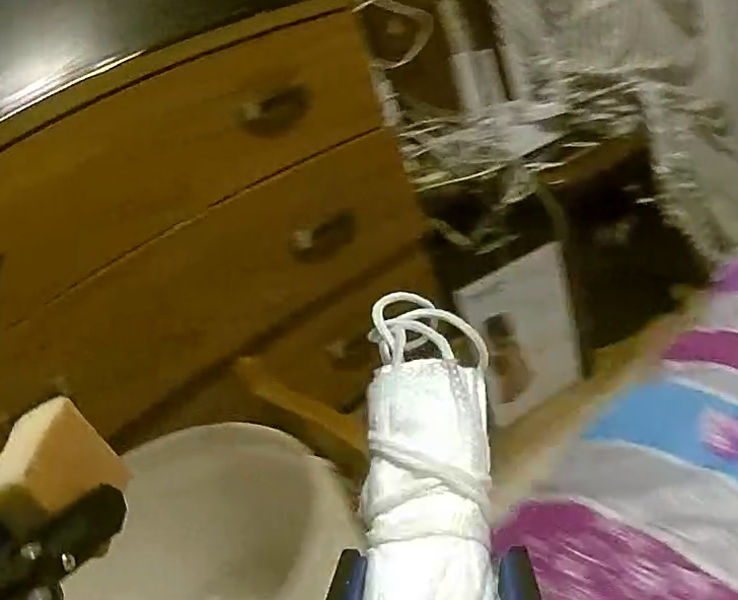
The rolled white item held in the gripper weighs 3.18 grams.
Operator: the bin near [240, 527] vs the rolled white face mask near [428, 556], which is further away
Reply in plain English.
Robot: The bin is further.
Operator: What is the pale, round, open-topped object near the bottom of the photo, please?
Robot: A bin
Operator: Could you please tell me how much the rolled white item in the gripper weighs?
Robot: The rolled white item in the gripper weighs 3.18 grams.
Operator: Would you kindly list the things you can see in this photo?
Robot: I can see a wooden chest of drawers, a pale round bin, a rolled white item with loops of cord held in a gripper, a tan block-like object, a white panel with a picture on it, and colourful striped fabric.
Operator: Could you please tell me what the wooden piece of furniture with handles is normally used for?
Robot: Storing clothes or other belongings
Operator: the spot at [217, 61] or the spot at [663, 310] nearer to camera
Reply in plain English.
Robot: The spot at [217, 61], by the look of it.
